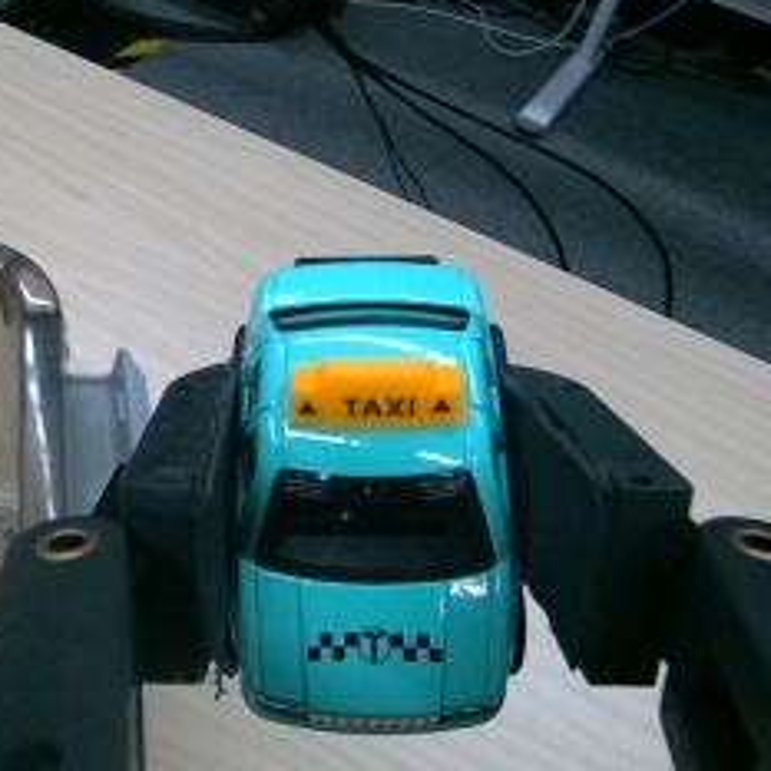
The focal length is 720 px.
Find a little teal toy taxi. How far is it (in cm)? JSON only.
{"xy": [368, 524], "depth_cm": 8.4}
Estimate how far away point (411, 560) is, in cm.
8.3
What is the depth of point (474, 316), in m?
0.095
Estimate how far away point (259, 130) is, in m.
1.545
